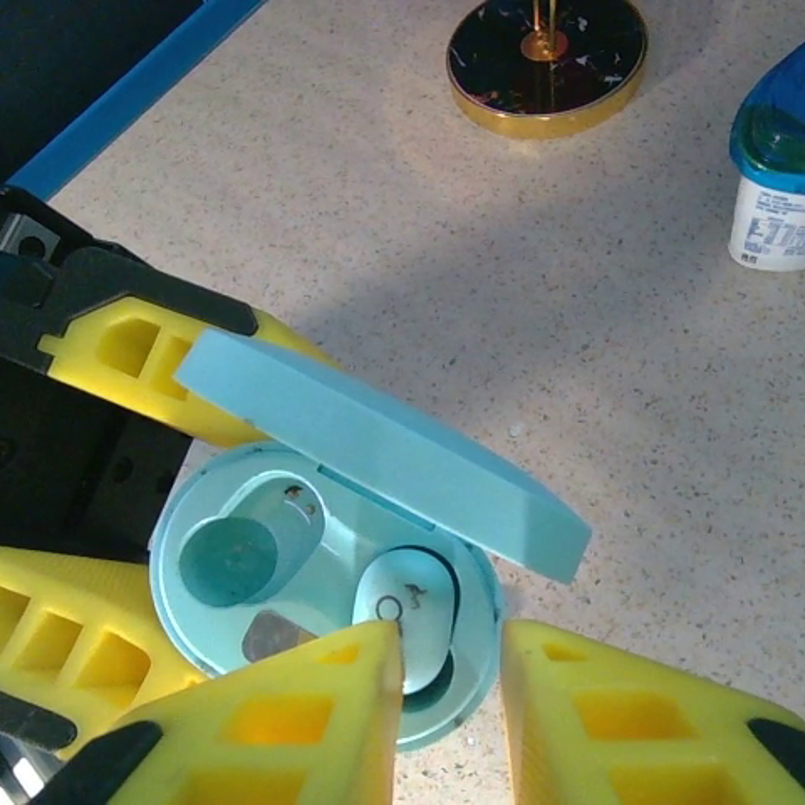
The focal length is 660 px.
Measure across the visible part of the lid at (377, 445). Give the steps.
Physical size ~ 5.5 cm
Opposite edges: (193, 346), (583, 555)
Apparent size = sqrt((583 - 193)**2 + (555 - 346)**2) = 442 px
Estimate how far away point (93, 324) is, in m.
0.119
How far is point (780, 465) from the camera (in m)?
0.368
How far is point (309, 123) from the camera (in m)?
0.545
